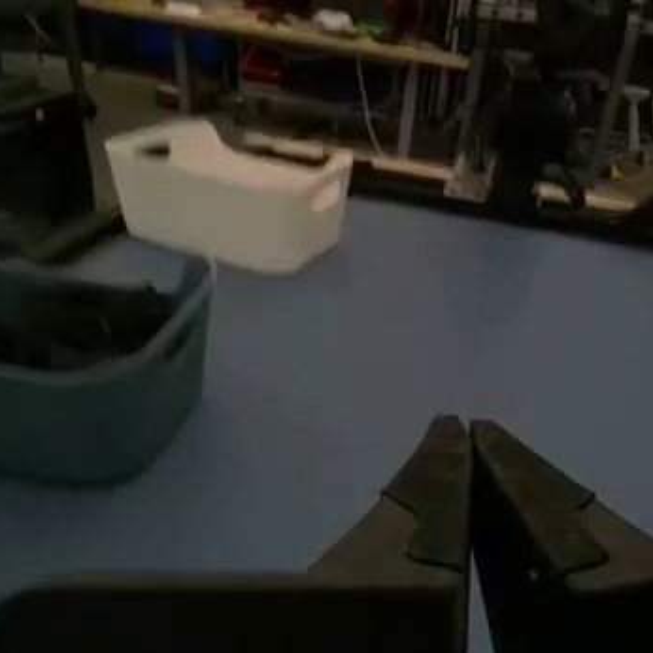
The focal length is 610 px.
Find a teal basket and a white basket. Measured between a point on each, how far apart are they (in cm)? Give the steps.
Teal basket: pixel (76, 425), depth ~ 28.7 cm
White basket: pixel (238, 208), depth ~ 50.6 cm
Difference across the image ~ 15.2 cm
Depth difference = 50.6 - 28.7 = 21.9 cm
Distance = sqrt(difference across the image**2 + depth difference**2) = sqrt(15.2**2 + 21.9**2) = 26.7 cm
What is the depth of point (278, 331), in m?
0.465
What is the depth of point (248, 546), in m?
0.298
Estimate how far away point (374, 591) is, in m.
0.035
